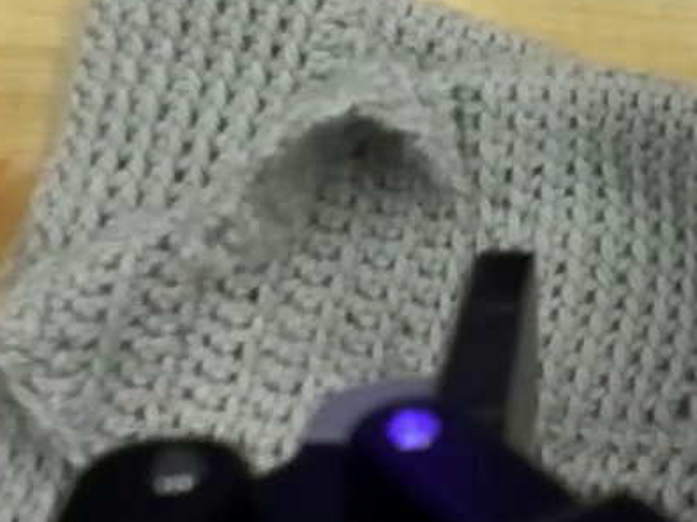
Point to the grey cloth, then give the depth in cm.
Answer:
(630, 249), 27.8 cm

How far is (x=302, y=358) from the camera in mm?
298

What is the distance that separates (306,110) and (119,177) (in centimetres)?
6.6

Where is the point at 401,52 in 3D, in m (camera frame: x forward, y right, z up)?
(0.299, 0.012, 0.048)

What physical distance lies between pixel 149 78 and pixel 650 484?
14.2 cm

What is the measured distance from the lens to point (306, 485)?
0.119 metres

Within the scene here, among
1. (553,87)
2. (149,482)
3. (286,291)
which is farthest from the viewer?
(286,291)

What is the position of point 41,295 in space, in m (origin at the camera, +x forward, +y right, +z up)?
(0.290, -0.061, -0.006)

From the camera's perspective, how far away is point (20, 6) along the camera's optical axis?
32.4 cm

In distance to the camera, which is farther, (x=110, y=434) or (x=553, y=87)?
(x=110, y=434)

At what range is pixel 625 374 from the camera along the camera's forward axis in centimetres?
27.6

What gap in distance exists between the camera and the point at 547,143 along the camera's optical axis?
277mm

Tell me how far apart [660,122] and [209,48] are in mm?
103

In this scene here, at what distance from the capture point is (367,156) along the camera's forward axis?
28.2 centimetres

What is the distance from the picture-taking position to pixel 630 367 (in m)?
0.276

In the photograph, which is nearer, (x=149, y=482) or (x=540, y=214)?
(x=149, y=482)

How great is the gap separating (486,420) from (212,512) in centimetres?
2.7

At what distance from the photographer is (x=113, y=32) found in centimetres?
30.4
